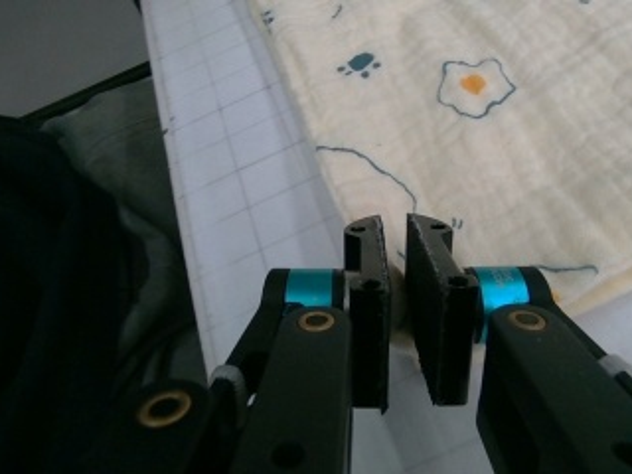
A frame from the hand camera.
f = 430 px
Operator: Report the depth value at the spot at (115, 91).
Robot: 34.3cm
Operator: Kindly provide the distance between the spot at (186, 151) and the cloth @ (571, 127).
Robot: 14.8cm
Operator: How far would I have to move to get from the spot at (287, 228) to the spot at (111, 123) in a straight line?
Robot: 23.4cm
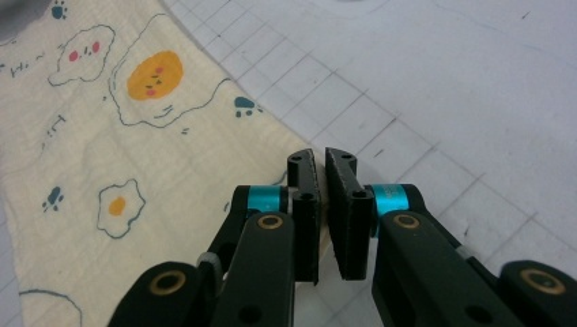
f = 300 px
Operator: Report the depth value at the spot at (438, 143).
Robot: 11.7cm
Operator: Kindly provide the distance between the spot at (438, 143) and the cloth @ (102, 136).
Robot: 18.2cm
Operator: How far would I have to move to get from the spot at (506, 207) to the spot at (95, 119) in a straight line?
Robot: 21.8cm
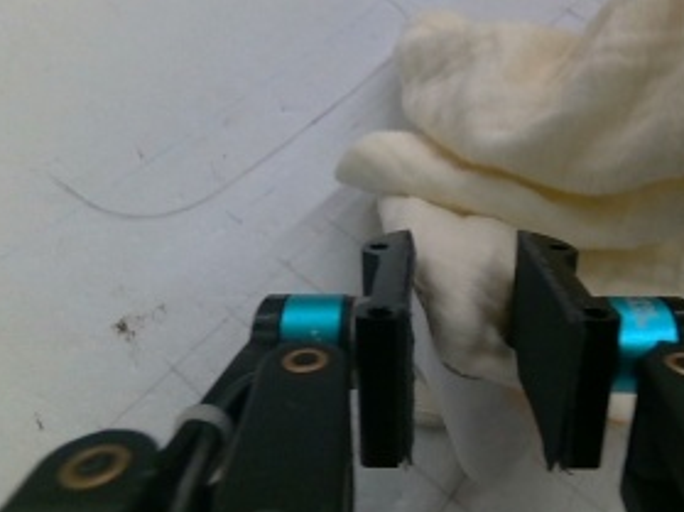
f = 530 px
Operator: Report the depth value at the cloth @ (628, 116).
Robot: 10.2cm
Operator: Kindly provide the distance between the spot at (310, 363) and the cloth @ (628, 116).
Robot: 8.1cm
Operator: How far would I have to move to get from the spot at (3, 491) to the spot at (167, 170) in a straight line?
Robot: 9.2cm
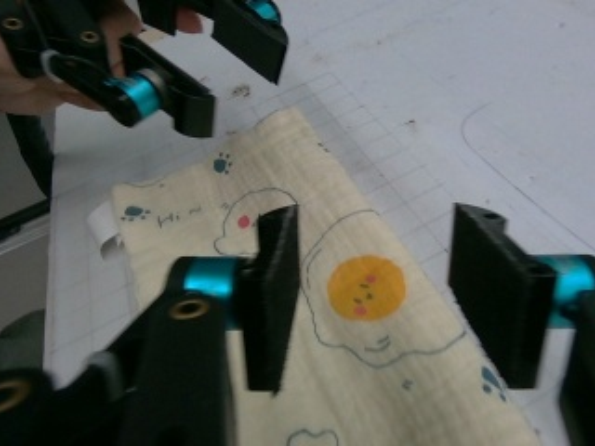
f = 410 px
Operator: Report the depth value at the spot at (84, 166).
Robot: 34.3cm
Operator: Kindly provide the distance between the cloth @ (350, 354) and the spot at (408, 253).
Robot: 6.0cm
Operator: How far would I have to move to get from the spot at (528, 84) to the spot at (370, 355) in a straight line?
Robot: 21.5cm
